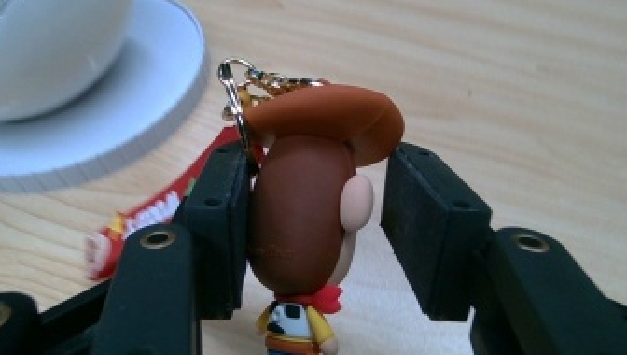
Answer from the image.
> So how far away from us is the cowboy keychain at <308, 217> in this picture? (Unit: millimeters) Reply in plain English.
From the lens, the cowboy keychain at <308, 217> is about 84mm away.
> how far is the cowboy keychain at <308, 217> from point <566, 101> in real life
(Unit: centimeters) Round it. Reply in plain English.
Point <566, 101> and the cowboy keychain at <308, 217> are 22cm apart.
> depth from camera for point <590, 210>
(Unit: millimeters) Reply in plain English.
Seen from the camera, point <590, 210> lies at a depth of 199mm.
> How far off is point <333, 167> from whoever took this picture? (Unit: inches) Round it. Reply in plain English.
Point <333, 167> has a depth from the camera of 3in.
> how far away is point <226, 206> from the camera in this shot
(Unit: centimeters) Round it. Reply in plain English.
In camera coordinates, point <226, 206> has a depth of 7cm.
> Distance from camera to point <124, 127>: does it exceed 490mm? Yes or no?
no
